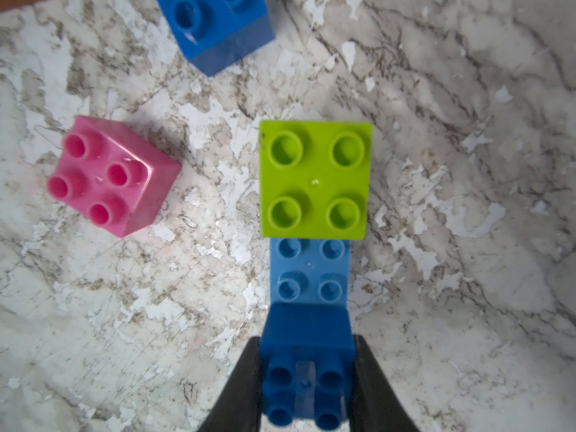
* **the spot at x=32, y=297 camera distance:** 130mm
* **camera depth of the spot at x=198, y=205:** 114mm
* **the spot at x=274, y=46 camera range:** 98mm
* **depth order the spot at x=252, y=112 vs the spot at x=73, y=287 - farther:** the spot at x=73, y=287
* **depth at the spot at x=122, y=262:** 122mm
* **measured depth of the spot at x=428, y=167:** 103mm
* **the spot at x=198, y=205 ↔ the spot at x=428, y=167 distance:** 104mm
* **the spot at x=122, y=262 / the spot at x=73, y=287 distance:** 30mm
